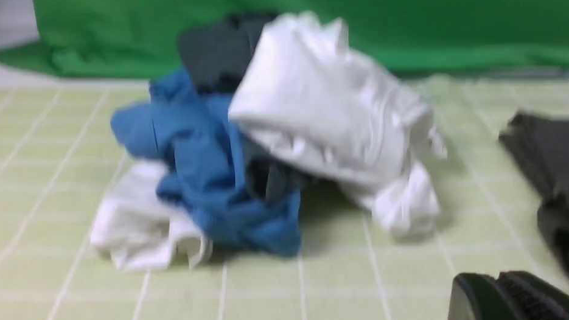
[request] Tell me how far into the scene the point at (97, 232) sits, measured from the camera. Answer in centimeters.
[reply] ~34.3 centimeters
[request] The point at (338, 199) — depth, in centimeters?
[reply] ~40.8 centimeters
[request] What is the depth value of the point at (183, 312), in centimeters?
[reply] ~31.1 centimeters
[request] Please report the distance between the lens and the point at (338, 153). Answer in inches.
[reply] ~14.5 inches
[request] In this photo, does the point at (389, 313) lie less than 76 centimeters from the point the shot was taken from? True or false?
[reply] true
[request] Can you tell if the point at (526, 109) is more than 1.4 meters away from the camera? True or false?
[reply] false
